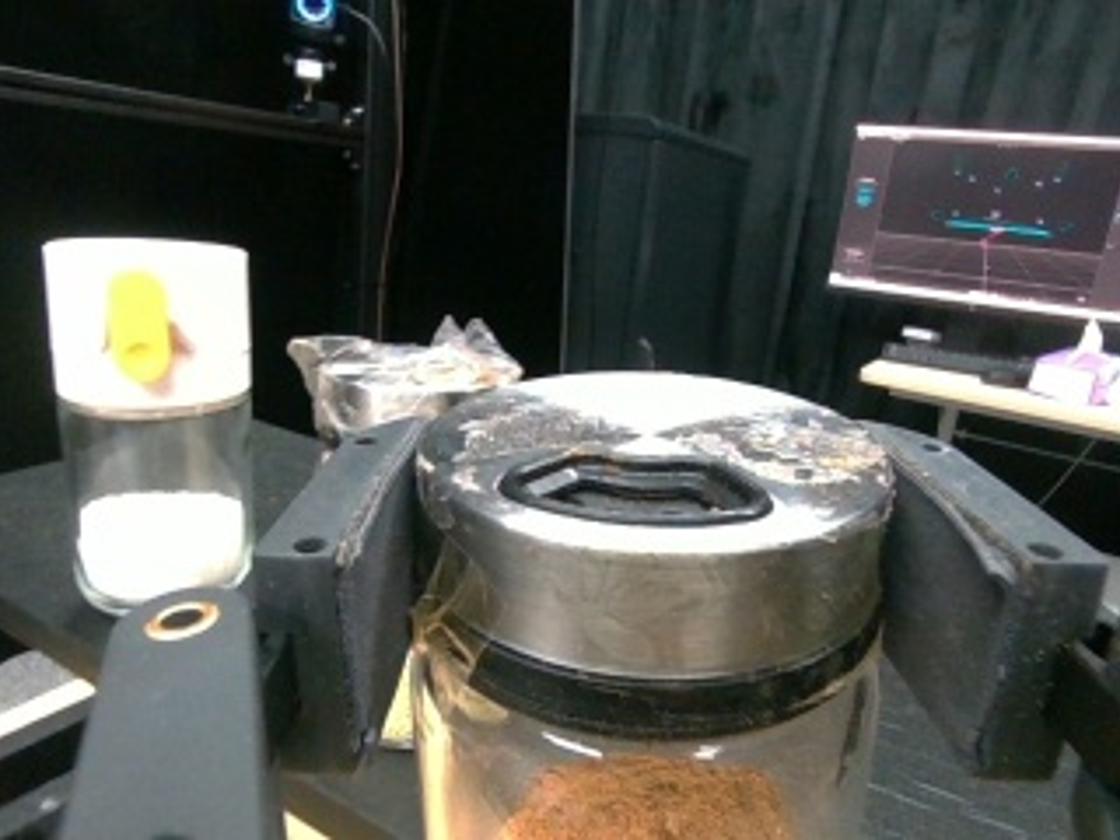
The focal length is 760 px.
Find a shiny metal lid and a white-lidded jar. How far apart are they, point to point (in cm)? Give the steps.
Shiny metal lid: pixel (631, 474), depth: about 8.3 cm
White-lidded jar: pixel (148, 295), depth: about 21.9 cm
Offset in the image plane: about 13.6 cm
Depth offset = 21.9 - 8.3 = 13.6 cm
Total distance = sqrt(offset in the image plane^2 + depth offset^2) = sqrt(13.6^2 + 13.6^2) = 19.2 cm
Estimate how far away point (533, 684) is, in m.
0.071
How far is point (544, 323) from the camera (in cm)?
150.5
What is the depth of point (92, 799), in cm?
4.7
